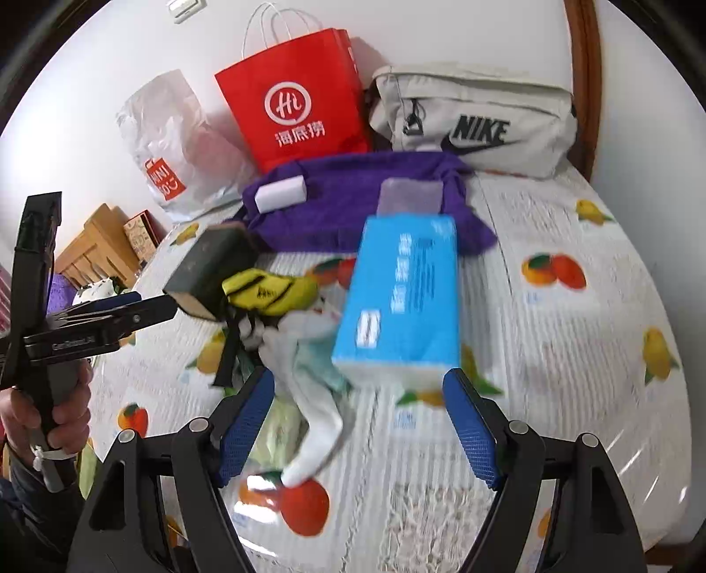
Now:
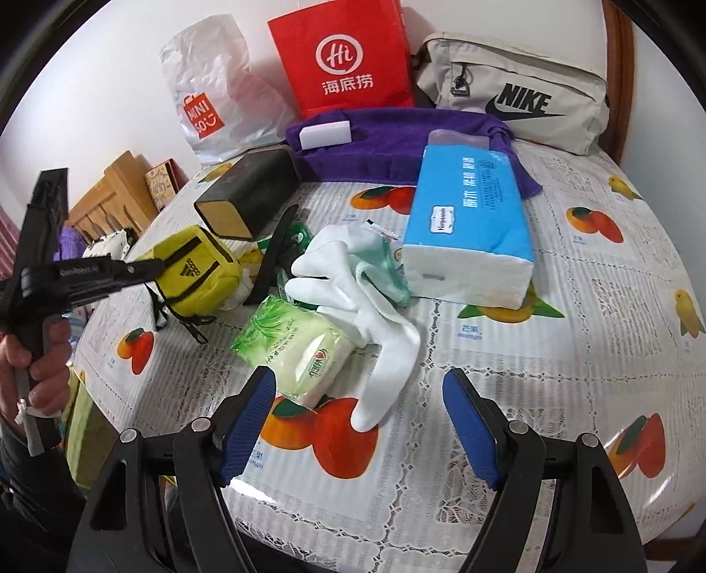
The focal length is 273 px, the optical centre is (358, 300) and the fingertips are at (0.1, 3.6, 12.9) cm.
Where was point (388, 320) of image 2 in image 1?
[317, 408]
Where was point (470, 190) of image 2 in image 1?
[401, 286]
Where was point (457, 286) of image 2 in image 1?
[392, 378]
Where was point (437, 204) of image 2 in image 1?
[365, 308]
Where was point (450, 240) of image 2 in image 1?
[373, 356]
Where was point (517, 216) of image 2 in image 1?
[447, 313]
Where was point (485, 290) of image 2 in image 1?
[419, 381]
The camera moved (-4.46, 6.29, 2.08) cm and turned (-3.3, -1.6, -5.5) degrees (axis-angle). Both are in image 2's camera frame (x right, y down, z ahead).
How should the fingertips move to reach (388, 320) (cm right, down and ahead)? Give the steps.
In image 1: (317, 408)
Lens distortion: too large to triangulate
Depth ~ 17.7 cm
Right of the camera = (x - centre x) * depth / focal length = (388 - 358) * 17.7 / 273 = 1.9 cm
Down from the camera = (y - centre y) * depth / focal length = (320 - 300) * 17.7 / 273 = 1.3 cm
Offset = (right, down, depth) - fingertips = (1.9, 1.3, 17.7) - (0.1, 3.6, 12.9) = (1.8, -2.3, 4.8) cm
Between the fingers? no
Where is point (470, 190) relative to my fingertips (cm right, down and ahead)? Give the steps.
In image 1: (401, 286)
Lens distortion: too large to triangulate
Depth ~ 17.9 cm
Right of the camera ~ 8.3 cm
Down from the camera ~ -8.2 cm
Offset = (right, down, depth) - fingertips = (8.3, -8.2, 17.9) - (0.1, 3.6, 12.9) = (8.2, -11.8, 5.0) cm
Between the fingers? no
